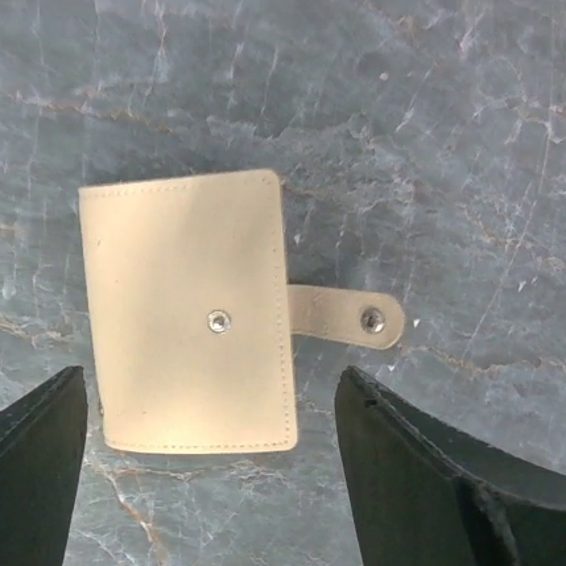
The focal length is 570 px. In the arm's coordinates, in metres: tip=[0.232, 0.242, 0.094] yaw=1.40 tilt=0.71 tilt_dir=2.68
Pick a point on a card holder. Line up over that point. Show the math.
Card holder: pixel (198, 312)
Where the gripper would land: (171, 322)
Gap right in the image ≈ 0.010 m
Gap up in the image ≈ 0.004 m
Image right, in the arm's axes = (cos(yaw), sin(yaw)) = (cos(1.40), sin(1.40)) = (0.170, 0.985)
Image up, in the arm's axes = (-sin(yaw), cos(yaw)) = (-0.985, 0.170)
Move = gap right * image right + gap up * image up = 0.010 * (0.170, 0.985) + 0.004 * (-0.985, 0.170) = (-0.002, 0.011) m
Goal = tip + move = (0.232, 0.242) + (-0.002, 0.011) = (0.230, 0.253) m
Distance to move = sqrt((-0.002)^2 + 0.011^2) = 0.011 m
Lined up before moving (within 0.02 m)? 0.011 < 0.02, so yes
